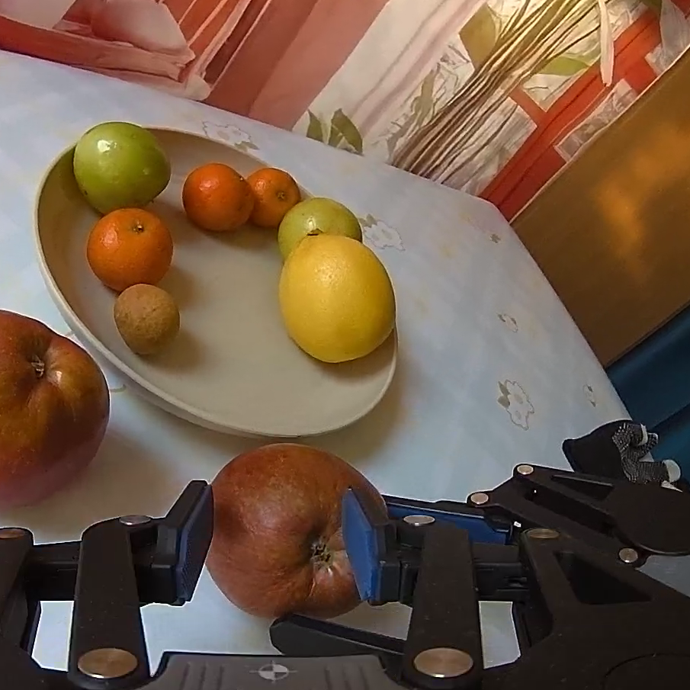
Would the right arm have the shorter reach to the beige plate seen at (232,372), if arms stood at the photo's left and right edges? No.
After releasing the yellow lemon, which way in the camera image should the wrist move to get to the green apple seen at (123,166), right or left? Left.
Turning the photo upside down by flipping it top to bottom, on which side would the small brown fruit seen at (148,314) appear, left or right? Left.
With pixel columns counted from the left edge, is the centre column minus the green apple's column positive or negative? Positive.
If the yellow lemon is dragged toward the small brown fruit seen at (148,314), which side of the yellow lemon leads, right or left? Left.
